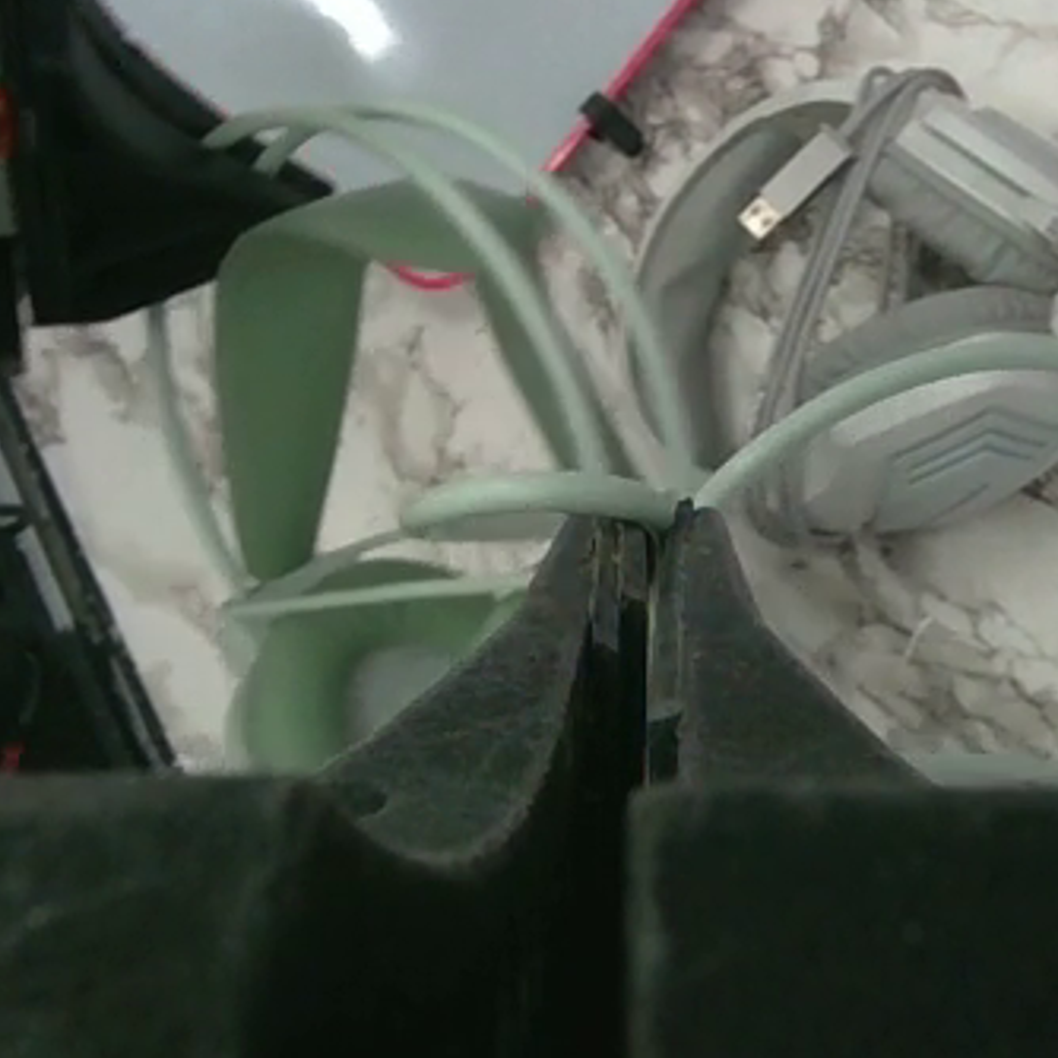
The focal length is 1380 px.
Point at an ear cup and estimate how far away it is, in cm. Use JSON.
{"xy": [986, 308], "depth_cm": 44.7}
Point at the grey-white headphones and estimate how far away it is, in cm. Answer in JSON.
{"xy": [885, 140], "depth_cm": 49.6}
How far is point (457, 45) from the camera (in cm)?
63.0
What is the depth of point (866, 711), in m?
0.52
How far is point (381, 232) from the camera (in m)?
0.34
